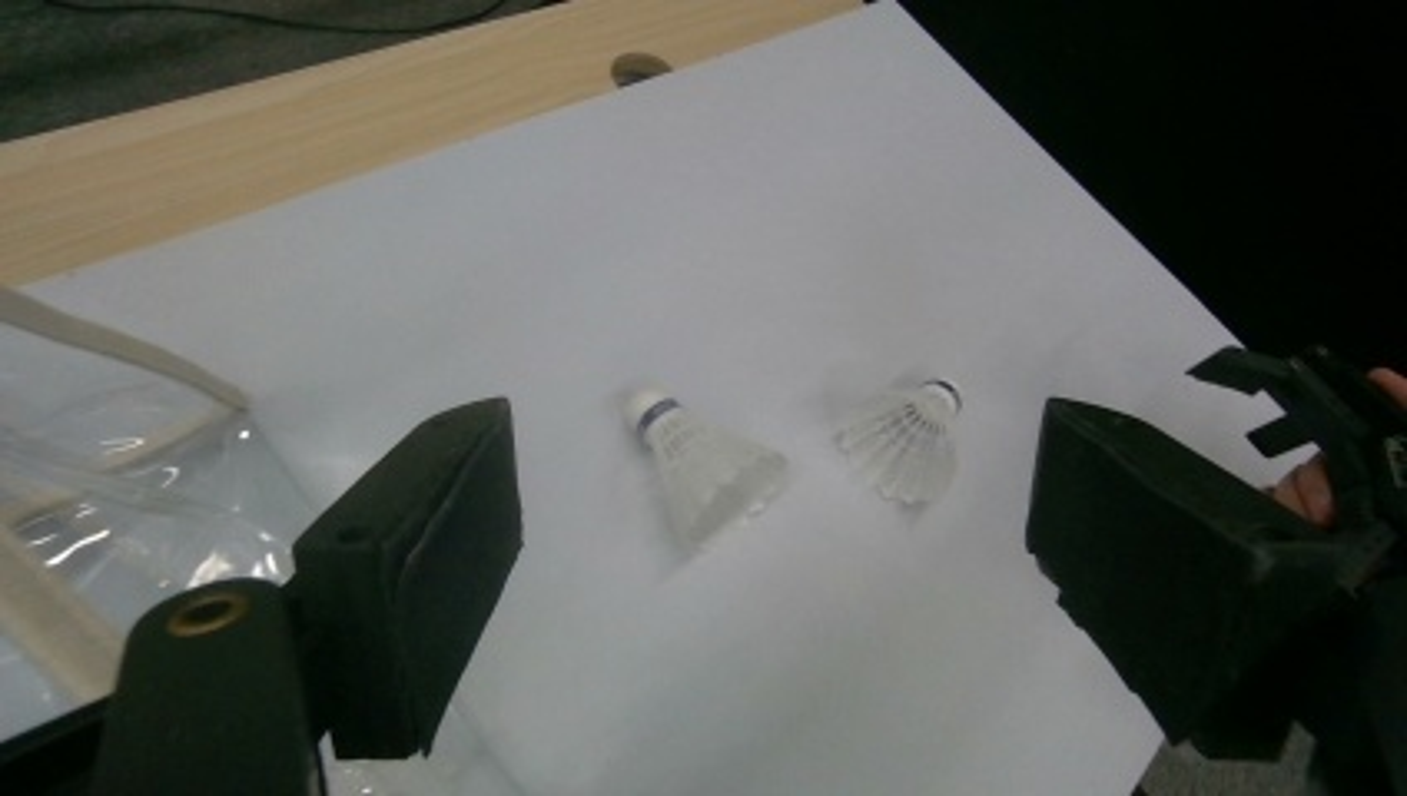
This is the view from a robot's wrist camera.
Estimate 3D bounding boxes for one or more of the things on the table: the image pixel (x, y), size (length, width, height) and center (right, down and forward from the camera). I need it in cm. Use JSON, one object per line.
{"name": "white shuttlecock", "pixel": [711, 479], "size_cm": [7.1, 6.4, 5.6], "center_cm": [0.5, 2.5, 34.4]}
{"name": "white shuttlecock", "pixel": [900, 442], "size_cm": [6.4, 6.3, 2.0], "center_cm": [11.7, 2.5, 40.2]}

